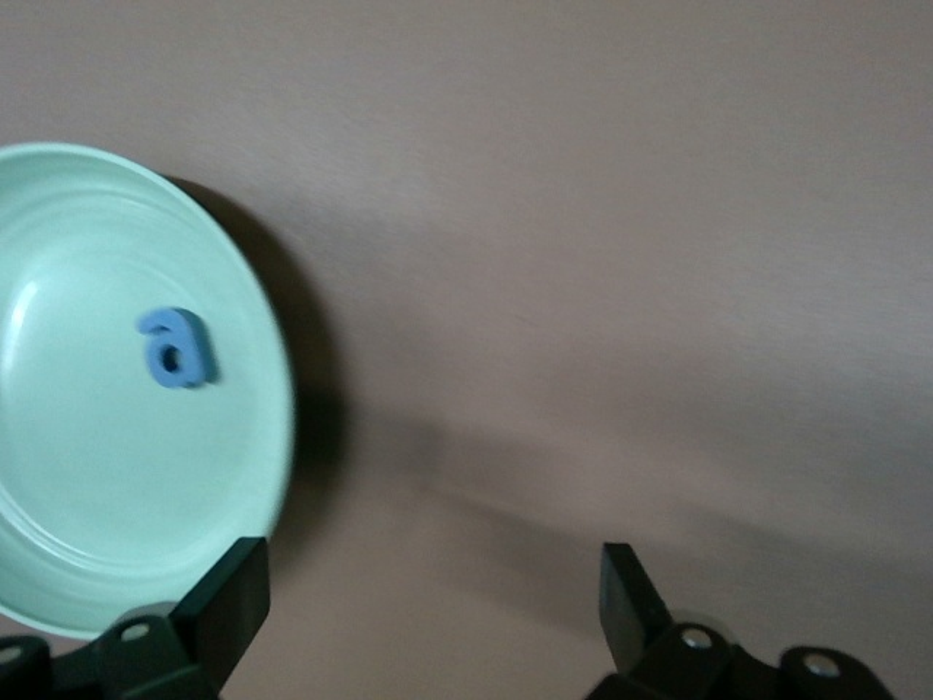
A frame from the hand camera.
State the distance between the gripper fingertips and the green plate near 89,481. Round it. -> About 18 centimeters.
